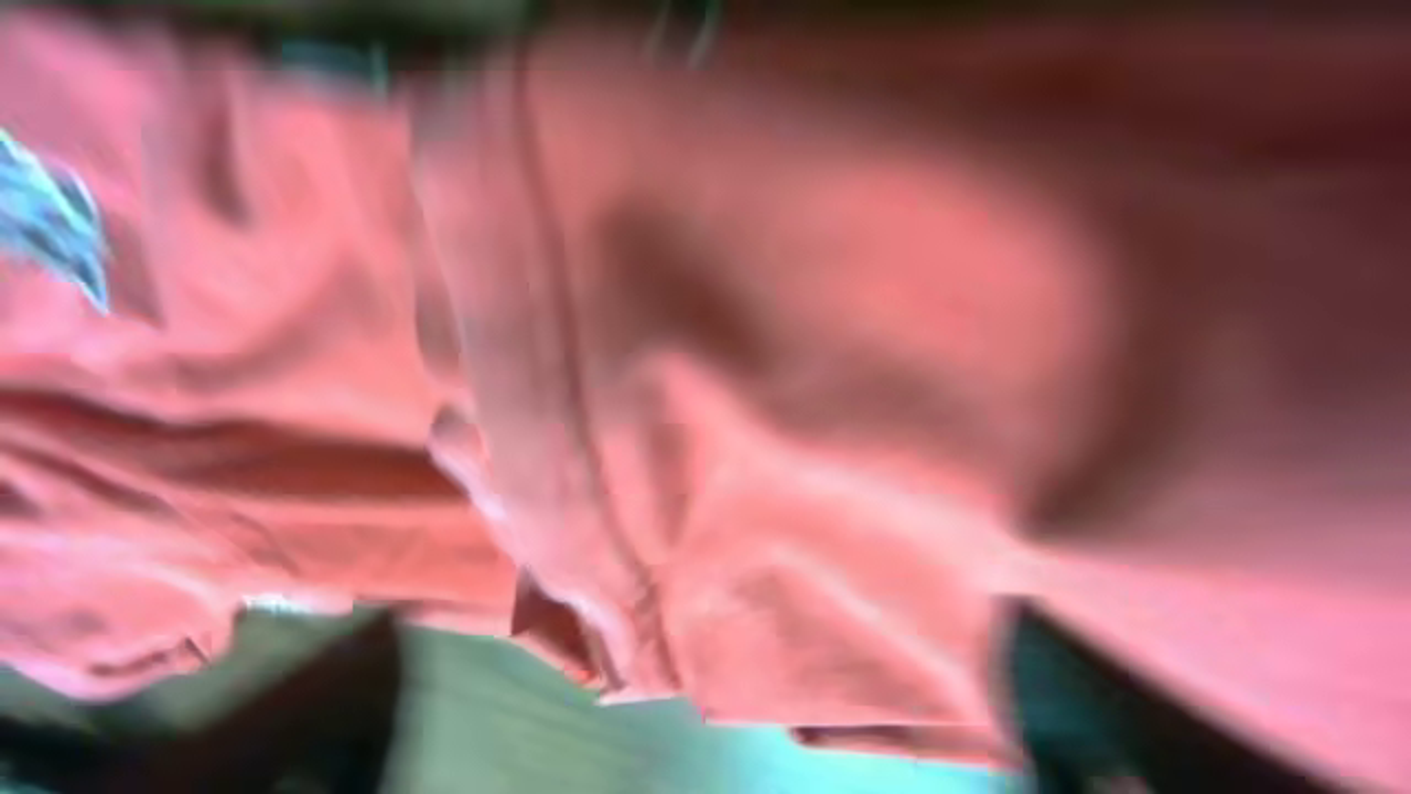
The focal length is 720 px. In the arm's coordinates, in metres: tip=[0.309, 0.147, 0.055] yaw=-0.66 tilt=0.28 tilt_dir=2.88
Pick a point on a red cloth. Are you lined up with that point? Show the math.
Red cloth: at (770, 442)
Spot straight below the gripper: (783, 403)
Error right in the image ≈ -0.002 m
Error up in the image ≈ -0.009 m
Image right, in the arm's axes = (cos(yaw), sin(yaw)) = (cos(-0.66), sin(-0.66)) = (0.790, -0.613)
Image up, in the arm's axes = (-sin(yaw), cos(yaw)) = (0.613, 0.790)
Move = error right · image right + error up · image up = -0.002 · (0.790, -0.613) + (-0.009) · (0.613, 0.790) = (-0.007, -0.006) m
New position = tip + move = (0.309, 0.147) + (-0.007, -0.006) = (0.302, 0.141) m
Distance to move = √((-0.007)² + (-0.006)²) = 0.009 m
Lined up (within 0.02 m)? 0.009 < 0.02, so yes
